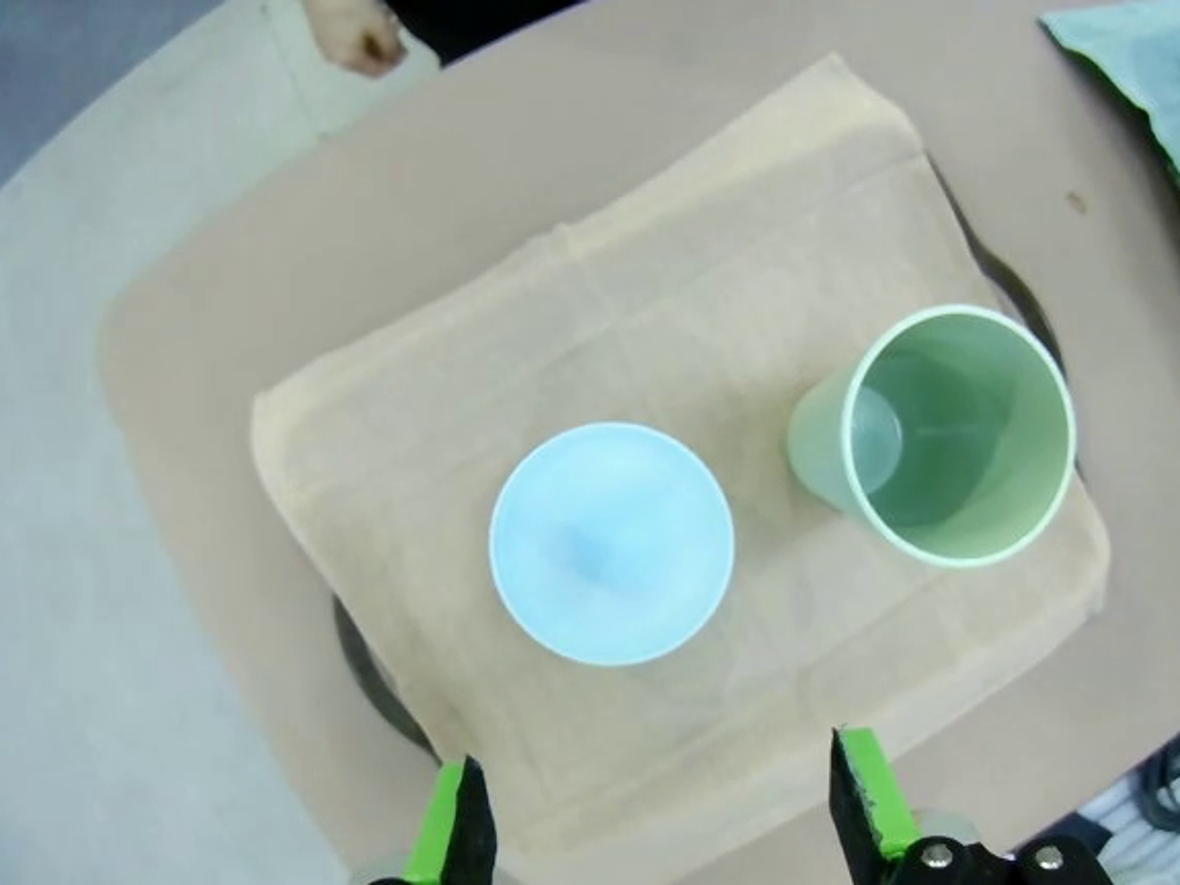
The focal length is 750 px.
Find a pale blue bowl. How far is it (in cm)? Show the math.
Pixel: (610, 524)
Edge pixels: (489, 545), (733, 545)
Size in the image = 733 - 489 = 244 px
Actual size ≈ 11.8 cm
Distance from the camera = focal length * actual size / size in the image = 750 * 11.8 / 244 = 36.3 cm
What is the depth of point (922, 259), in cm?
39.1
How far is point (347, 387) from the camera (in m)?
0.369
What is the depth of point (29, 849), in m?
1.152
